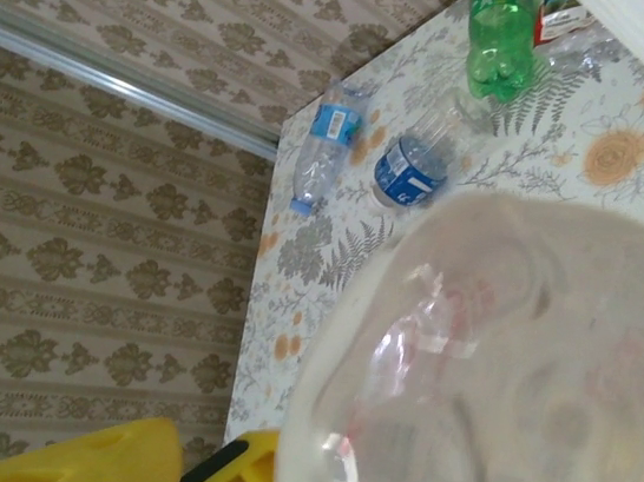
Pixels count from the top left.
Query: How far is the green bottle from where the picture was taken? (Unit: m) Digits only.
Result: 0.42
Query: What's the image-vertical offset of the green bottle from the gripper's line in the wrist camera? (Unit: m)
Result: 0.11 up
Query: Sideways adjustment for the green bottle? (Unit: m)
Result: 0.11 right
